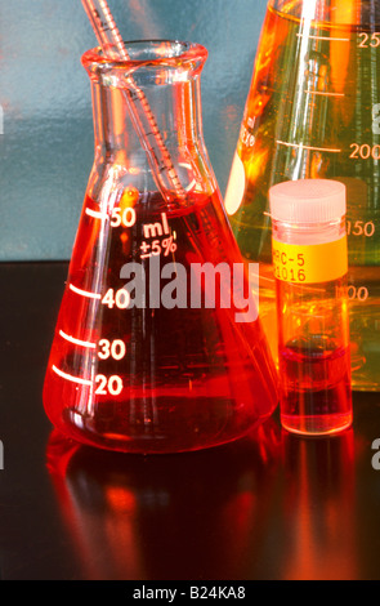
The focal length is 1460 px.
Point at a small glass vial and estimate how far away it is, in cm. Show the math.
Location: (311, 306)
Edge pixels: (305, 179), (316, 435)
Size in pixels = √((316 − 305)² + (435 − 179)²) = 256 px
Physical size ≈ 5.5 cm
Distance = focal length × physical size ÷ size in pixels = 1460 × 5.5 ÷ 256 = 31.4 cm
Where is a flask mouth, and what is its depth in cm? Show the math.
Location: (150, 57)
Edge pixels: (81, 61), (206, 53)
Size in pixels = √((206 − 81)² + (61 − 53)²) = 125 px
Physical size ≈ 2.6 cm
Distance = focal length × physical size ÷ size in pixels = 1460 × 2.6 ÷ 125 = 30.4 cm
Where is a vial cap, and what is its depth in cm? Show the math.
Location: (308, 201)
Edge pixels: (269, 203), (344, 200)
Size in pixels = √((344 − 269)² + (203 − 200)²) = 75 px
Physical size ≈ 1.6 cm
Distance = focal length × physical size ÷ size in pixels = 1460 × 1.6 ÷ 75 = 31.1 cm
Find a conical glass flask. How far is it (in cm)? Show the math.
Location: (156, 277)
Edge pixels: (144, 41), (164, 451)
Size in pixels = √((164 − 144)² + (451 − 41)²) = 410 px
Physical size ≈ 8.6 cm
Distance = focal length × physical size ÷ size in pixels = 1460 × 8.6 ÷ 410 = 30.6 cm
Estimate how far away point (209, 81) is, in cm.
41.7
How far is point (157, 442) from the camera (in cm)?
30.8
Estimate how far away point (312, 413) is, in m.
0.320
